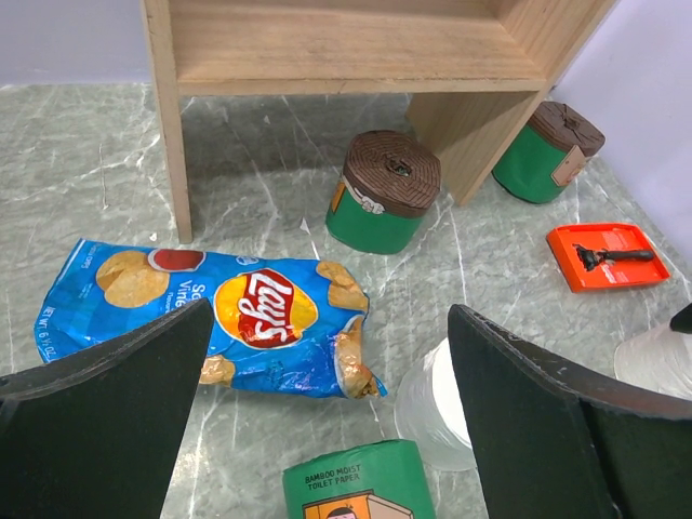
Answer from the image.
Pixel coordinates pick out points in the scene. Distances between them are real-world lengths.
spatial distance point (x=567, y=466) to point (x=119, y=52): 68.6 cm
point (x=422, y=70) depth from viewpoint: 39.8 cm
point (x=324, y=23) distance from lens: 40.2 cm
